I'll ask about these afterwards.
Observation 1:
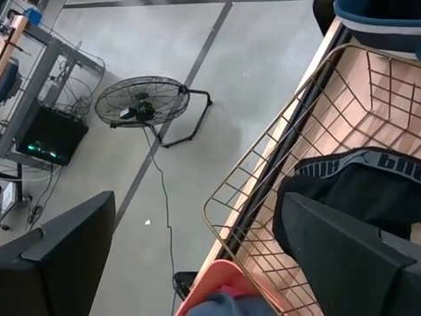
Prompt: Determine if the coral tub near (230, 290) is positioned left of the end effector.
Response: No.

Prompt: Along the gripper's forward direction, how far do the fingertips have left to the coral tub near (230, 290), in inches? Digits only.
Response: 9.0

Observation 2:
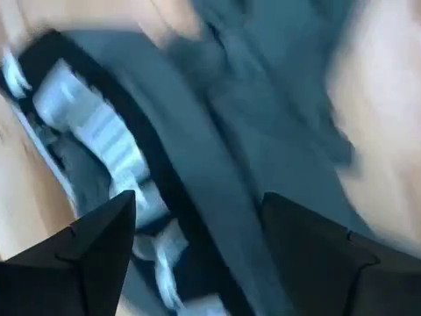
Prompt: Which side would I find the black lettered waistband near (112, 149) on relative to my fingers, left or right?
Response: left

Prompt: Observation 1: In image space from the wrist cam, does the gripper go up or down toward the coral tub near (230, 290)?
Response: down

